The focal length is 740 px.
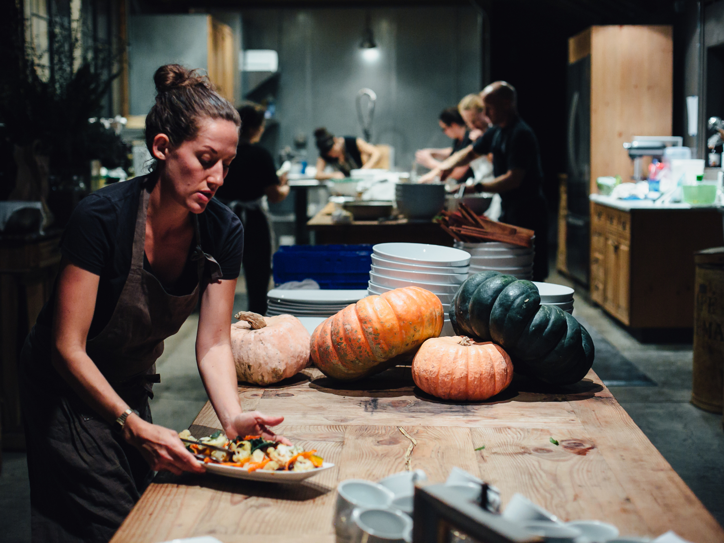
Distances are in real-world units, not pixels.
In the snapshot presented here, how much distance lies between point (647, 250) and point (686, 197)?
485 mm

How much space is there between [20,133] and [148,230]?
269 centimetres

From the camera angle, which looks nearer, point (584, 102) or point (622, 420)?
point (622, 420)

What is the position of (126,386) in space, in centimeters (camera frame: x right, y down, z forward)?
(-57, 28, 179)

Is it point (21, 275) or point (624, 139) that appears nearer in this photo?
point (21, 275)

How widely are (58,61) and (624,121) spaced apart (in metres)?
5.02

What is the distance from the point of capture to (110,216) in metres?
1.49

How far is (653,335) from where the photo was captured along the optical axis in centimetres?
568

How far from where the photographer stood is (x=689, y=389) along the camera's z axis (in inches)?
179

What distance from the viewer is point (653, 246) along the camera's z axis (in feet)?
18.3

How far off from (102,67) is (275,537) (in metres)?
3.70

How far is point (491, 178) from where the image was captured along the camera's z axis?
5.82 meters

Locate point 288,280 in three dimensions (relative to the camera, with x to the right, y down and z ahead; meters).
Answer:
(-0.29, 0.04, 2.92)

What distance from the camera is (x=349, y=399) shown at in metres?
1.91

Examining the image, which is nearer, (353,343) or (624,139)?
(353,343)

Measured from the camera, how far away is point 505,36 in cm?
1063

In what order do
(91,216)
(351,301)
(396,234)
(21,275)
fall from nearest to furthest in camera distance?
(91,216) < (351,301) < (21,275) < (396,234)

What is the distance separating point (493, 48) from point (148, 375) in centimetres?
975

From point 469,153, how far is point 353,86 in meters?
5.64

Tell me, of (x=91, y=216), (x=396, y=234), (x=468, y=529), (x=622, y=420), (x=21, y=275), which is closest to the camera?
(x=468, y=529)

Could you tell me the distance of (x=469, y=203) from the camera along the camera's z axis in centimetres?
393

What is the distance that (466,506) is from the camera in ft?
2.95

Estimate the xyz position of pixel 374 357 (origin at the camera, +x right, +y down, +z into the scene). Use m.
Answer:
(0.03, 0.23, 1.95)
